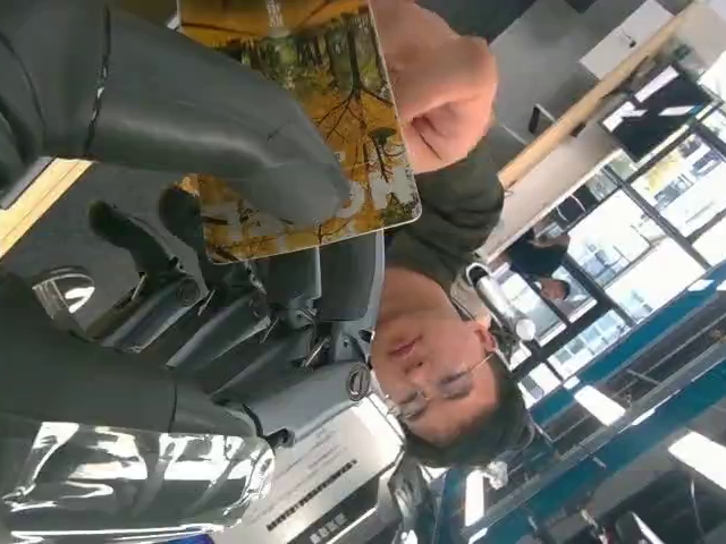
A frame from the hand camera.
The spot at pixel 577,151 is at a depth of 2.81 m.
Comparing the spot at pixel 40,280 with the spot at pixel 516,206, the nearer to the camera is the spot at pixel 40,280.
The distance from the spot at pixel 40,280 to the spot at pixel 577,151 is 2.76 m.
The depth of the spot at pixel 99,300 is 2.38 m.
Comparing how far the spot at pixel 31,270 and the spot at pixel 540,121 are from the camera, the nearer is the spot at pixel 31,270.
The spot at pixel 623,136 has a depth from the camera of 2.82 m.
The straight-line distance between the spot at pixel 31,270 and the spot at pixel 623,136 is 3.03 m.
